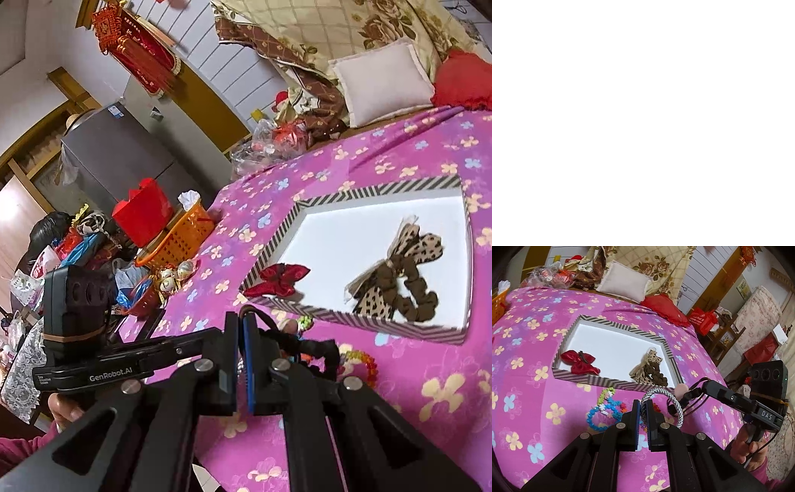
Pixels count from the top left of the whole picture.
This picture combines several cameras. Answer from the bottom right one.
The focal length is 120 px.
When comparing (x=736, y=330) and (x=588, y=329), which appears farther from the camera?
(x=736, y=330)

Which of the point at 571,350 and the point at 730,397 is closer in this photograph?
the point at 730,397

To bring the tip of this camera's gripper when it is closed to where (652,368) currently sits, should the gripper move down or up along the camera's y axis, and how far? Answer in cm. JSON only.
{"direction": "up", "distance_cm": 4.7}

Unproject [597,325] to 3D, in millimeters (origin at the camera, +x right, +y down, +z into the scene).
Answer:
(-151, -157, 337)

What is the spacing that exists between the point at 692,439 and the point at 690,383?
1.172ft

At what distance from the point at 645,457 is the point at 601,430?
0.329ft

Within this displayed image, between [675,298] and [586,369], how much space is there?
1.118 metres

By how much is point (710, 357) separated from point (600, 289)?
4.552 feet

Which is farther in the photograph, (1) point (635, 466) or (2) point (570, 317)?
(2) point (570, 317)

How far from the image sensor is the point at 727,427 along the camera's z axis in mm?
351

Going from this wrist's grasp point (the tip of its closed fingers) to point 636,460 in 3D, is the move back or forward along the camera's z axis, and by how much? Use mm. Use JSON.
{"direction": "forward", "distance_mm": 41}

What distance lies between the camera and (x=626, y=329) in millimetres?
373

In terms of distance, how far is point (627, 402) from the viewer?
243 millimetres

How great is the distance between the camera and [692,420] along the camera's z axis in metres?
0.294

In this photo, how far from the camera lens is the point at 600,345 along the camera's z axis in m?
0.302

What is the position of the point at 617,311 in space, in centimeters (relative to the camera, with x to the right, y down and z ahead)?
(-12.4, -29.0, 48.1)

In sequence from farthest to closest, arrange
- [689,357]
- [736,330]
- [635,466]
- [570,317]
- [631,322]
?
[736,330]
[689,357]
[631,322]
[570,317]
[635,466]

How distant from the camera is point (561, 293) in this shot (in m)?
0.397

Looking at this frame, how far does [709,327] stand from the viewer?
108.2 cm

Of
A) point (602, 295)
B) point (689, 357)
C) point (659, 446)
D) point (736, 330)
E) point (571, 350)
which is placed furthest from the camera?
point (736, 330)

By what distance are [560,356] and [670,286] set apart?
1.094 metres

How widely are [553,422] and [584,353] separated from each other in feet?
0.549

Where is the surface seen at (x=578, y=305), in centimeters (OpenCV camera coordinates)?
(-28.8, -29.9, 38.9)

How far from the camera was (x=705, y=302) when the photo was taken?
1120 mm

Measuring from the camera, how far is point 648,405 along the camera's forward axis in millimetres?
106

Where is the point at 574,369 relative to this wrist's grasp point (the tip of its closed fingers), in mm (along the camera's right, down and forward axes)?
(-116, -40, 40)

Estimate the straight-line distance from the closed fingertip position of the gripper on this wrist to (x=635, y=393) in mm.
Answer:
137
